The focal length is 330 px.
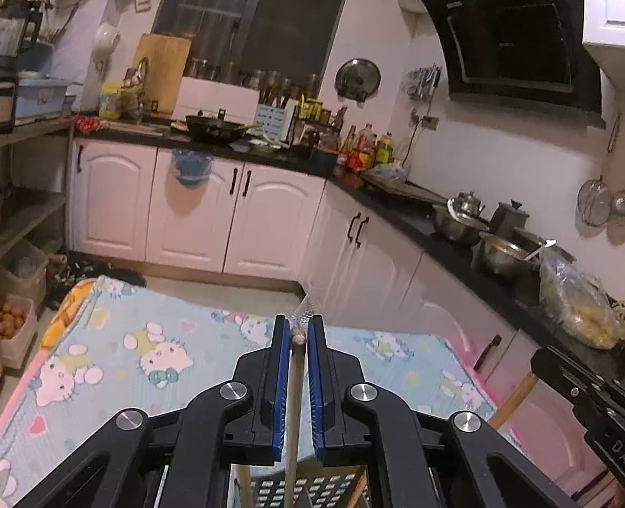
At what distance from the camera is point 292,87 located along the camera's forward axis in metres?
1.915

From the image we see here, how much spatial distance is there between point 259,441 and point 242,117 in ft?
6.697

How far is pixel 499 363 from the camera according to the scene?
61.5 centimetres

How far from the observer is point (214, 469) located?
0.054 meters

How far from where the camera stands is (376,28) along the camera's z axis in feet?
6.032

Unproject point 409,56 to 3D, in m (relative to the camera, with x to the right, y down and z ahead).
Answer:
(0.686, -1.358, 1.948)

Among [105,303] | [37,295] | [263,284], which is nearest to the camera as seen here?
[105,303]

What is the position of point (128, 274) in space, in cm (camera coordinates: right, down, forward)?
(-91.7, 10.8, 148.9)

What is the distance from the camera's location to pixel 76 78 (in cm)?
121.9

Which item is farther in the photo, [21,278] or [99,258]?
[99,258]

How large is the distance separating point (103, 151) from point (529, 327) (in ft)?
5.403

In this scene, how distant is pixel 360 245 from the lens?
127.4 centimetres

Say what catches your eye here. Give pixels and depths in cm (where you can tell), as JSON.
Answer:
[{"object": "grey perforated utensil basket", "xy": [324, 498], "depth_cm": 25.3}, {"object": "light blue cartoon-cat cloth", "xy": [125, 358], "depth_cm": 41.5}, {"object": "wooden chopstick", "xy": [293, 422]}, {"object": "black counter", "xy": [459, 249], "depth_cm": 84.6}]

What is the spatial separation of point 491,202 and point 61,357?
1.534 meters

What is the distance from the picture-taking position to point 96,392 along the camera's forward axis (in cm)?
34.0

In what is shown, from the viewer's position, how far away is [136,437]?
5.9 cm

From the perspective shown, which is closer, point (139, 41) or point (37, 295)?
point (37, 295)

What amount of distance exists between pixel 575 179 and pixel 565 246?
24.9 cm
